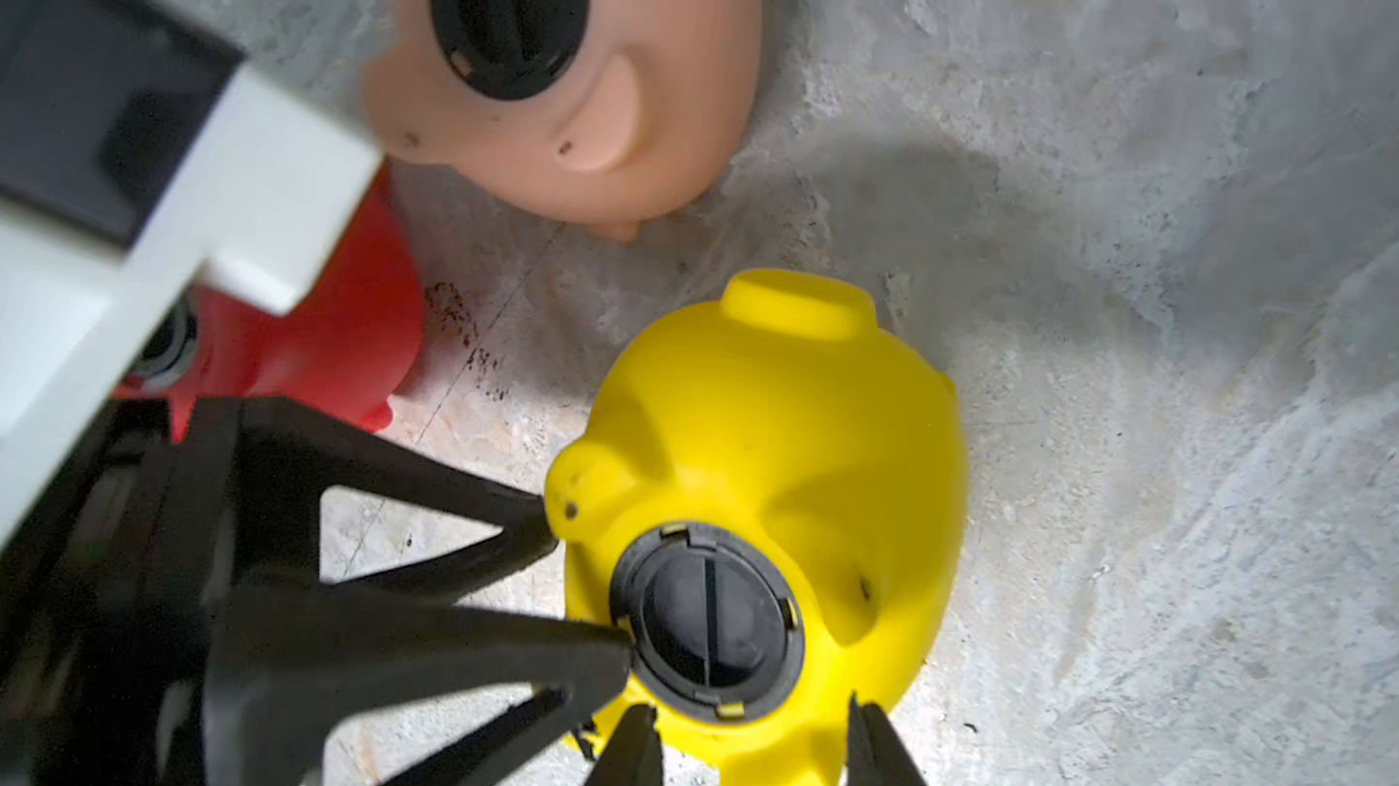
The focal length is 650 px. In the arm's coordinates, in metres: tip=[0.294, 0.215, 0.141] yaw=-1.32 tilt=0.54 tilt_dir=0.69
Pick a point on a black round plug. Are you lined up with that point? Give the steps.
Black round plug: at (707, 617)
Going straight down, the gripper lands at: (793, 627)
Gap right in the image: about -0.020 m
Gap up in the image: about -0.001 m
Image right, in the arm's axes = (cos(yaw), sin(yaw)) = (cos(-1.32), sin(-1.32)) = (0.248, -0.969)
Image up, in the arm's axes = (-sin(yaw), cos(yaw)) = (0.969, 0.248)
Move = gap right * image right + gap up * image up = -0.020 * (0.248, -0.969) + (-0.001) * (0.969, 0.248) = (-0.006, 0.019) m
Goal = tip + move = (0.294, 0.215) + (-0.006, 0.019) = (0.288, 0.234) m
Distance to move = sqrt((-0.006)^2 + 0.019^2) = 0.01992 m
Lined up (within 0.02 m)? 0.01992 < 0.02, so yes
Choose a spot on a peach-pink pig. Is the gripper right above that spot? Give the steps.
Peach-pink pig: at (655, 46)
Going straight down, the gripper lands at: (793, 627)
Gap right in the image: about -0.034 m
Gap up in the image: about 0.122 m
Image right, in the arm's axes = (cos(yaw), sin(yaw)) = (cos(-1.32), sin(-1.32)) = (0.248, -0.969)
Image up, in the arm's axes = (-sin(yaw), cos(yaw)) = (0.969, 0.248)
Move = gap right * image right + gap up * image up = -0.034 * (0.248, -0.969) + 0.122 * (0.969, 0.248) = (0.110, 0.063) m
Goal = tip + move = (0.294, 0.215) + (0.110, 0.063) = (0.404, 0.278) m
Distance to move = sqrt(0.110^2 + 0.063^2) = 0.127 m
Lined up (within 0.02 m)? 0.127 >= 0.02, so no
